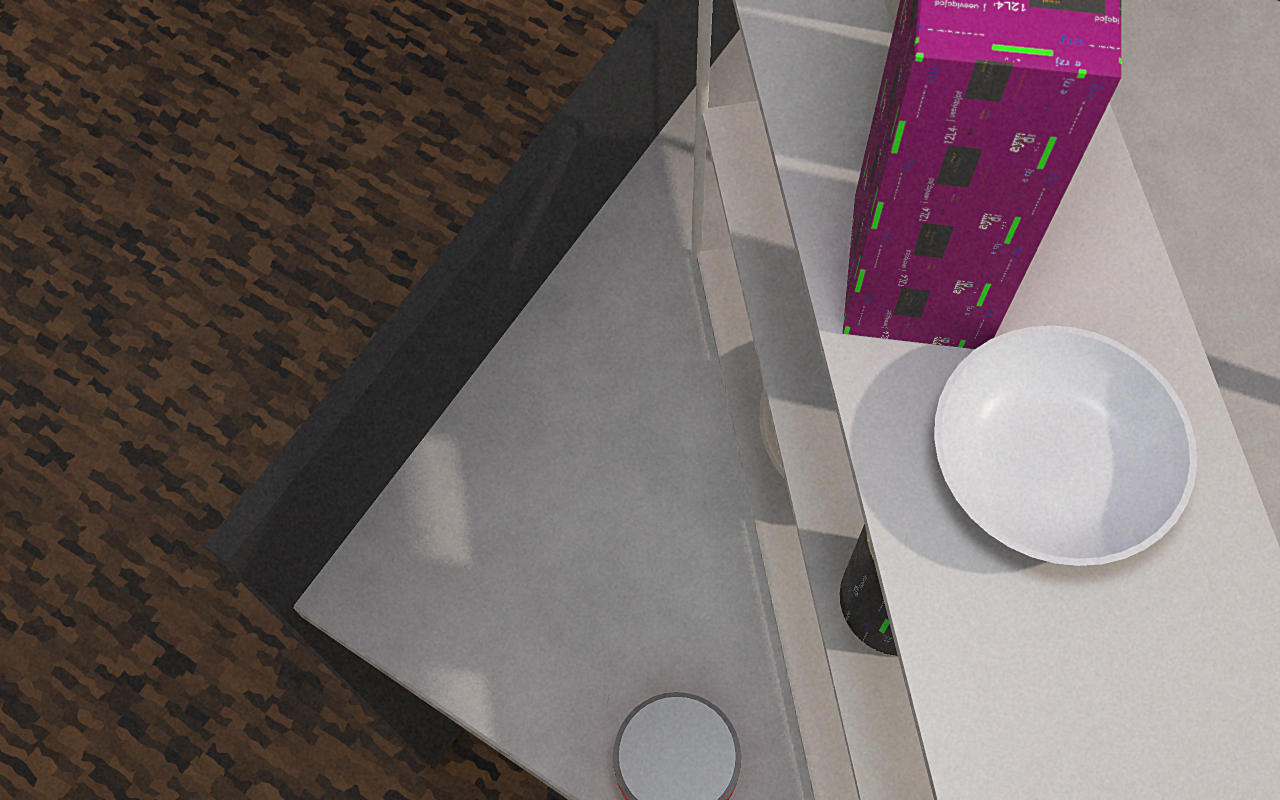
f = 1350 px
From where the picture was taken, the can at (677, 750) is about 0.892 meters away.
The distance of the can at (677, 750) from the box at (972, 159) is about 0.523 meters.
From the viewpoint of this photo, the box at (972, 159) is 0.488 meters away.
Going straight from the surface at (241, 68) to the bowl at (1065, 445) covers 1.701 meters.
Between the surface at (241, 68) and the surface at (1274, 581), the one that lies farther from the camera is the surface at (241, 68).
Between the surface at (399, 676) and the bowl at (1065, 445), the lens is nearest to the bowl at (1065, 445).
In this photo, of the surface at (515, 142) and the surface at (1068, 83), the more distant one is the surface at (515, 142).
